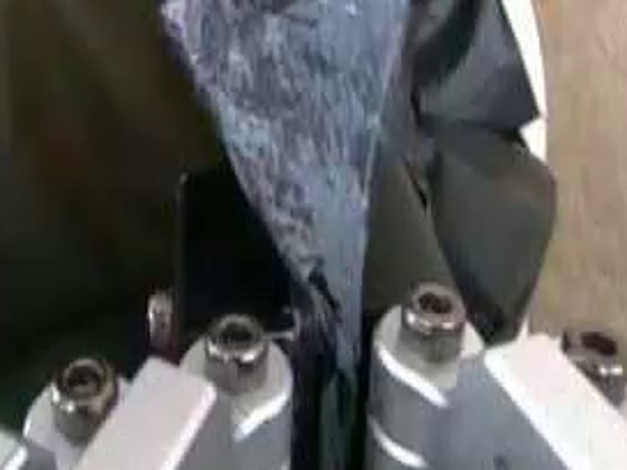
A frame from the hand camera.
From the viewpoint of this photo, the point at [436, 438] is 92mm away.
Measured from the camera, the closer of the point at [609, 273] and the point at [485, 427] is the point at [485, 427].
The distance separating the point at [485, 427] and the point at [609, 273] is roughly 431mm.
When the point at [595, 65] and the point at [441, 332] are compared by distance to the camera, the closer is the point at [441, 332].
The point at [575, 443] lies at roughly 74mm from the camera.
The segment joining the point at [595, 65] and the point at [575, 443] has a length of 487mm.
